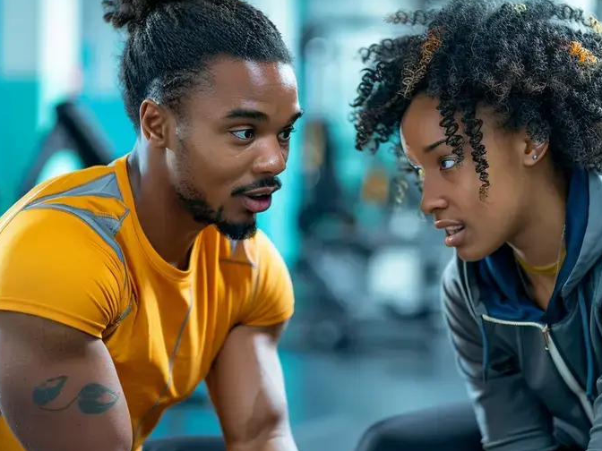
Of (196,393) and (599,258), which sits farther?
(196,393)

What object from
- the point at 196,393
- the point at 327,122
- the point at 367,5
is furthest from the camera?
the point at 367,5

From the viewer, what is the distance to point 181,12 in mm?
1484

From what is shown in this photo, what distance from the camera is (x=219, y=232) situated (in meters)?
1.55

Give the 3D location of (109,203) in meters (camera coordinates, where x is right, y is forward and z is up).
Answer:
(-0.27, 1.45, 0.03)

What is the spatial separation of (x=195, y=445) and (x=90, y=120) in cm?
220

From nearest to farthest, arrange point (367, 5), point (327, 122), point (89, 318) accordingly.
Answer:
point (89, 318), point (327, 122), point (367, 5)

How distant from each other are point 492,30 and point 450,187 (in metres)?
0.25

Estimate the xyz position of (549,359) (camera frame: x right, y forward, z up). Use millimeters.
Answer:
(397, 1612, -214)

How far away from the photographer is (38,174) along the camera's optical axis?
152 inches

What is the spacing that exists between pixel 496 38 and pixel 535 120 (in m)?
0.14

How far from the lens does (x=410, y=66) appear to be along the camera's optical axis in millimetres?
1570

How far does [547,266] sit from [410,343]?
4123mm

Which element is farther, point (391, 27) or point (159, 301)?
point (391, 27)

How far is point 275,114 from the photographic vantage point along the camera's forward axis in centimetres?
147

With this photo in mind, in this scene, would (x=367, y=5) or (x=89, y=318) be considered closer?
(x=89, y=318)

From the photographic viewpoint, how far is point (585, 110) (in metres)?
1.53

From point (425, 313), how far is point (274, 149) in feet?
16.0

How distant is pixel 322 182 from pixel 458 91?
4.81 meters

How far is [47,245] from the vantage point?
4.33 feet

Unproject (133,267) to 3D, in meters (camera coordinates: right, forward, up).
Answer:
(-0.24, 1.44, -0.06)

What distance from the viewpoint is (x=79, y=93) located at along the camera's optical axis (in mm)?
5995

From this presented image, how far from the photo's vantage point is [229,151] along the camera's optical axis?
1.45 meters
